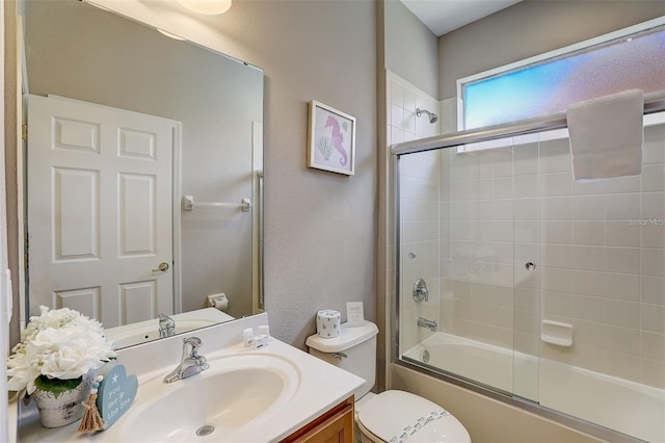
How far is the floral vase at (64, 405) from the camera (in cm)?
69.3
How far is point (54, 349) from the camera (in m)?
0.67
